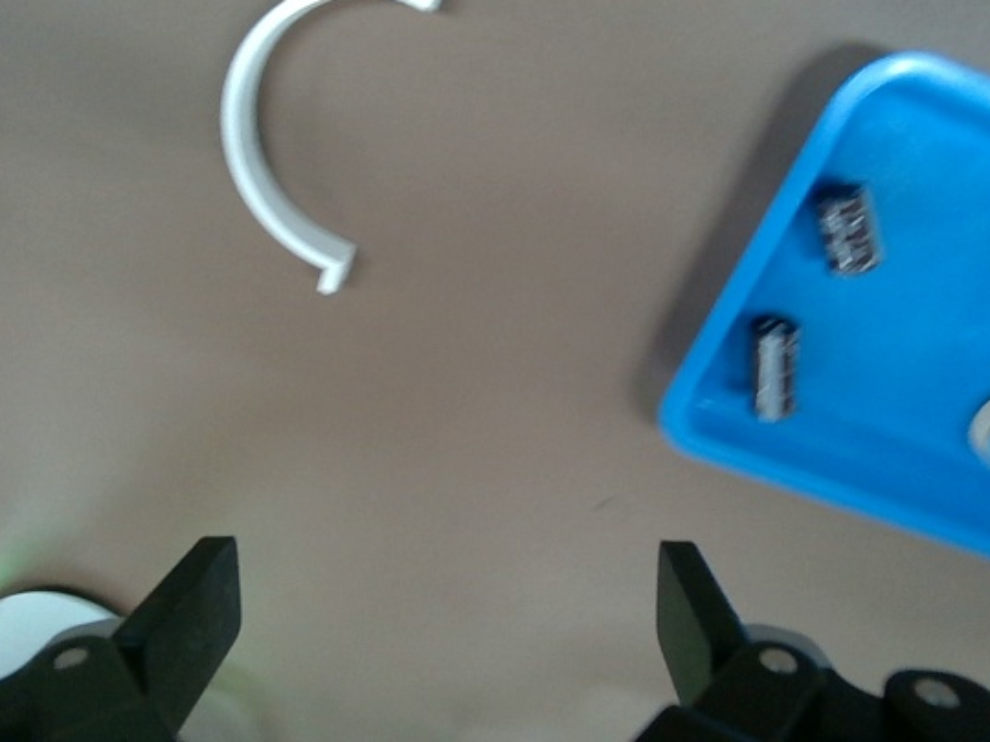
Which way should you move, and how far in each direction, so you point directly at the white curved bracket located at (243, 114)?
Translate 13.0 centimetres to the left and 15.0 centimetres up.
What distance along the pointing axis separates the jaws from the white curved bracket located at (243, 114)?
Still 24.8 centimetres.
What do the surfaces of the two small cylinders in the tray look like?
They are dark with lighter, blurry streaks and markings.
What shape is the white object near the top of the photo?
A curved C shape
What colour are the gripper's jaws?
The gripper's jaws are black.
